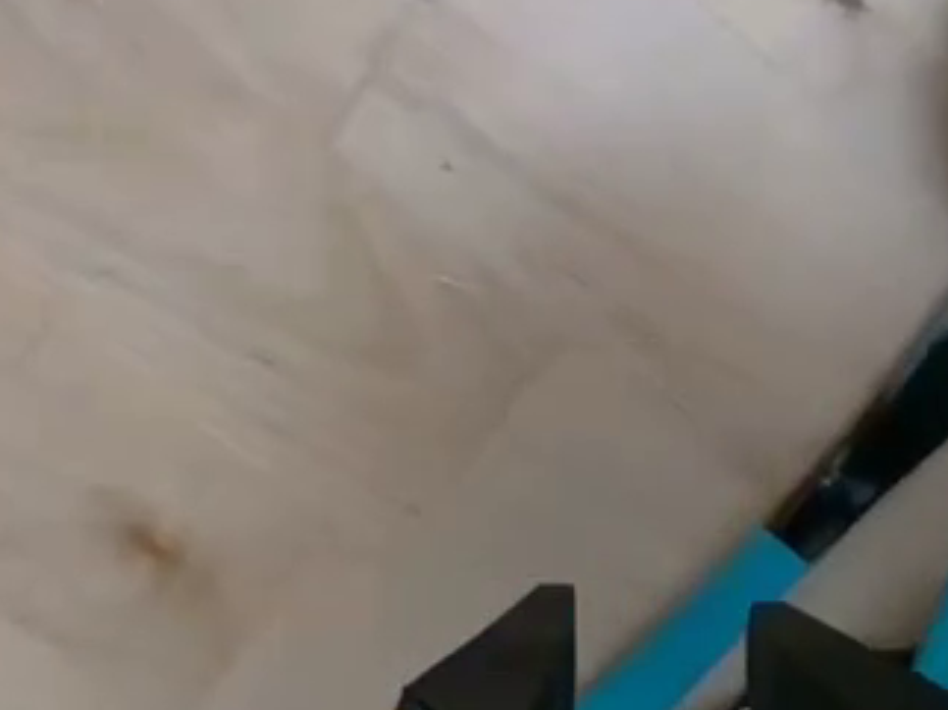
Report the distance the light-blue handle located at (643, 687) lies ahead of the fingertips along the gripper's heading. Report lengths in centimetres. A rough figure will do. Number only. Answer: 3
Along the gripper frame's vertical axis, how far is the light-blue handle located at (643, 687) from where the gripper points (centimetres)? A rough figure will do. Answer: down 3
